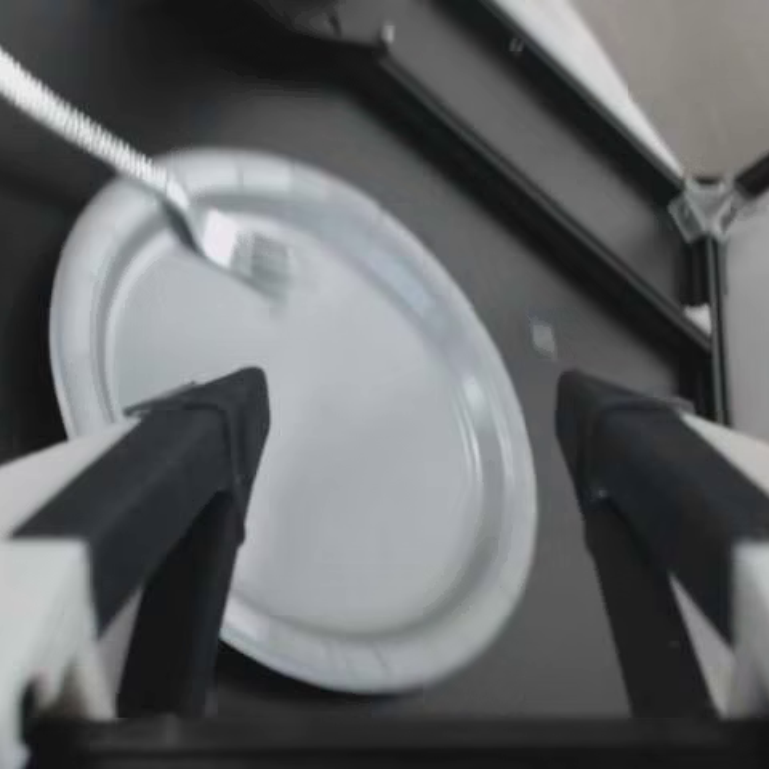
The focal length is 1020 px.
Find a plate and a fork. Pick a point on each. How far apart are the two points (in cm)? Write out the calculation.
Plate: at (382, 567), depth: about 45.2 cm
Fork: at (253, 257), depth: about 48.7 cm
Difference across the image: about 15.5 cm
Depth difference = 48.7 - 45.2 = 3.5 cm
Distance = sqrt(difference across the image^2 + depth difference^2) = sqrt(15.5^2 + 3.5^2) = 15.9 cm
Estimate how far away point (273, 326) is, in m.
0.474
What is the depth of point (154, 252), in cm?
44.5
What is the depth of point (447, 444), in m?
0.520
